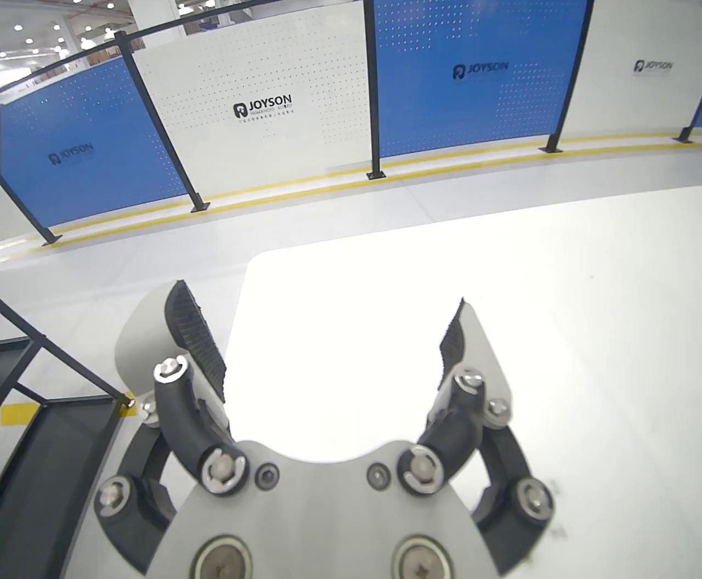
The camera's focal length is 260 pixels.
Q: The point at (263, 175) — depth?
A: 78.3 inches
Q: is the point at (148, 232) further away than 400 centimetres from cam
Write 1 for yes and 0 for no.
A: 0
